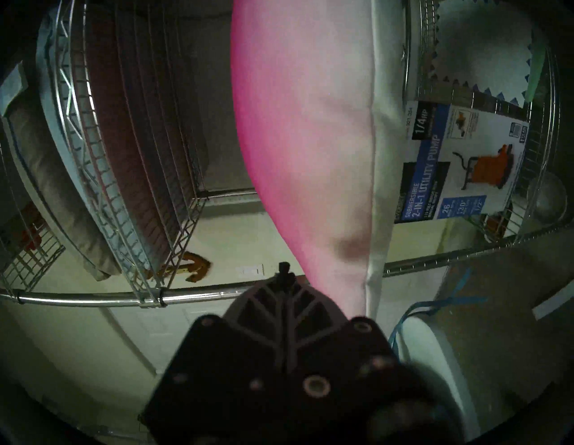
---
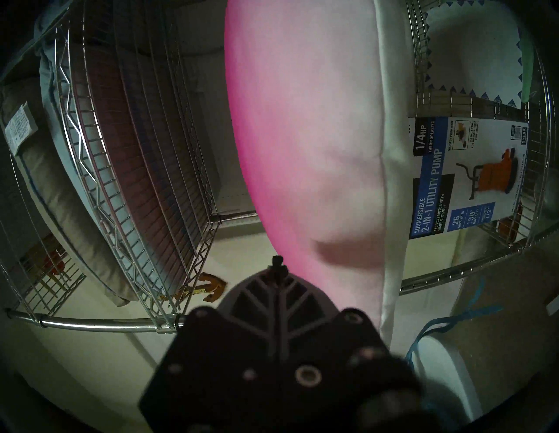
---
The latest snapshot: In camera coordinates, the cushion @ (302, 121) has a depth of 5 in.
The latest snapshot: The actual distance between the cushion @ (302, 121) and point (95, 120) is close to 12 in.
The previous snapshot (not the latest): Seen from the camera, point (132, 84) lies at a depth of 13 in.
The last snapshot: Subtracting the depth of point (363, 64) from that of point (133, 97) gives 10 in.
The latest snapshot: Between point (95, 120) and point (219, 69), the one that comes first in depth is point (95, 120).
